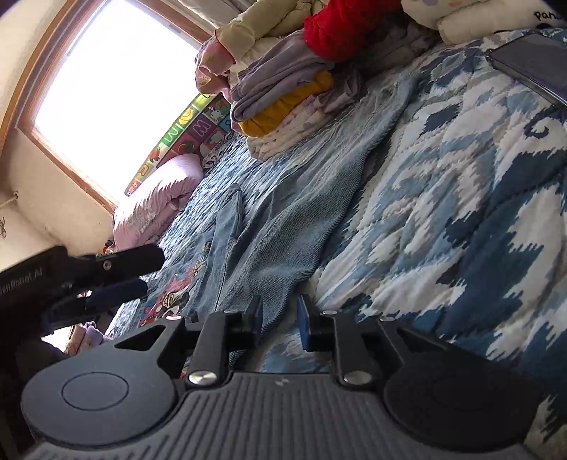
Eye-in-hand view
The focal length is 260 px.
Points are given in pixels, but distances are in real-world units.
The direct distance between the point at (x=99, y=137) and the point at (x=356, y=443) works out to 222cm.
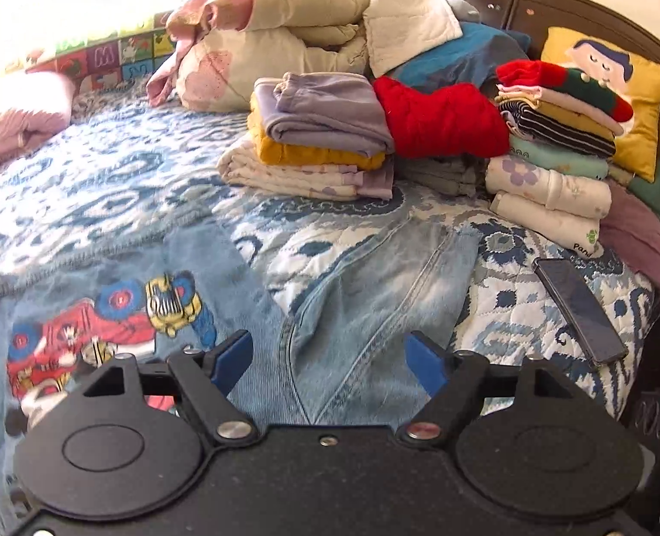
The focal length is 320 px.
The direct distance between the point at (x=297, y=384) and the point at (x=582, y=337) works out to 29cm.
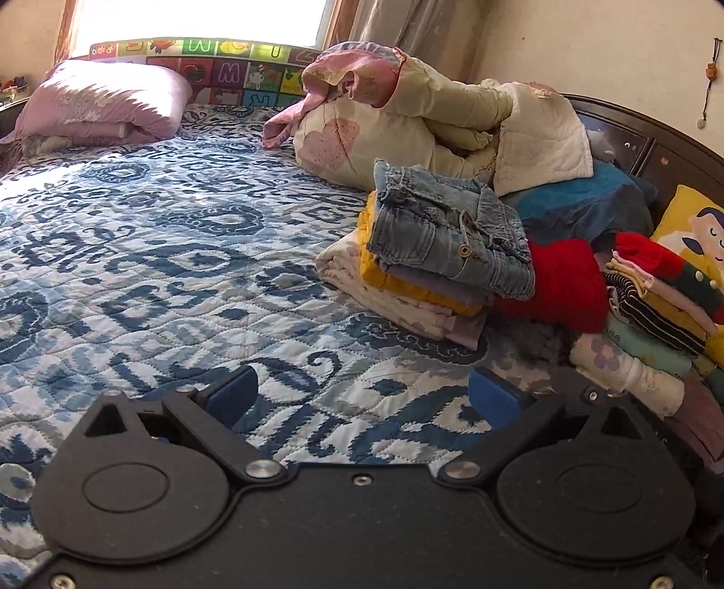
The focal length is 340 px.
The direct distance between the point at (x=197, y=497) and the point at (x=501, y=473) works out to 6cm.
